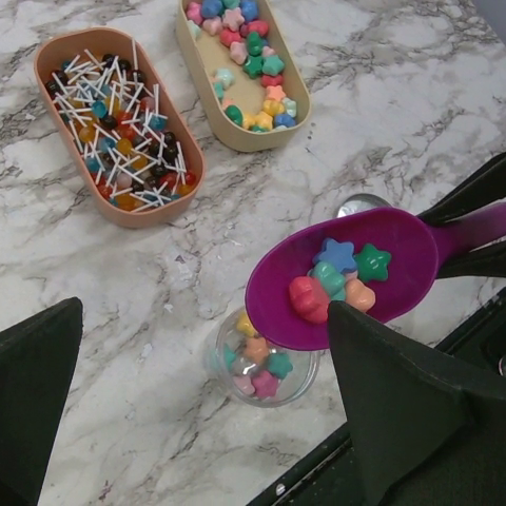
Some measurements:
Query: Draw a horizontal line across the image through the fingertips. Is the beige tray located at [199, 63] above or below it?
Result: The beige tray located at [199, 63] appears above the fingertips in the image.
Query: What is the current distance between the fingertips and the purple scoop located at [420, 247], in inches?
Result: The Euclidean distance from the gripper fingertips to the purple scoop located at [420, 247] is 5.7 in.
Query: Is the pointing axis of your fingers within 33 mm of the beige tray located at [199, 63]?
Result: no
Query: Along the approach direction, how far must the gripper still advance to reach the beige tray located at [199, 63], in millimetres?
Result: Depth-wise, along the approach, the beige tray located at [199, 63] lies in front of the fingers by 327 mm.
